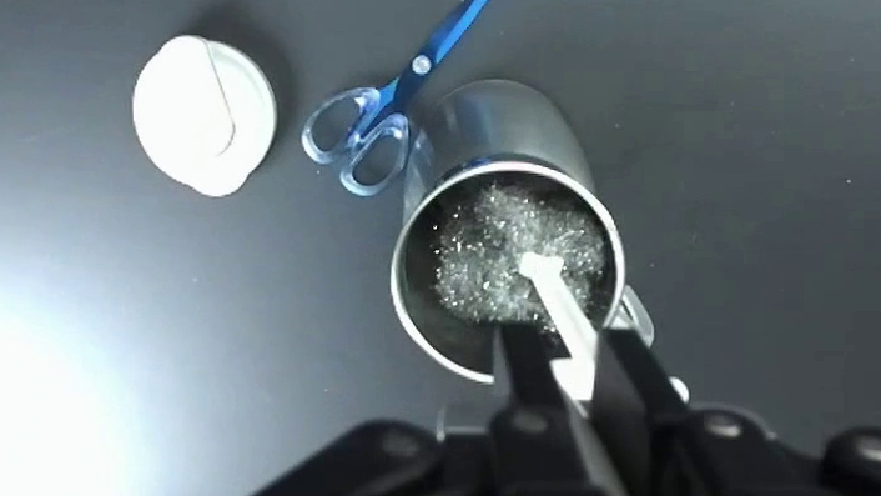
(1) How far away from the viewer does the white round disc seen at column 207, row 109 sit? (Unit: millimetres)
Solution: about 550 mm
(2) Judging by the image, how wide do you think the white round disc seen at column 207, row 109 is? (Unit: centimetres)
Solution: about 8.8 cm
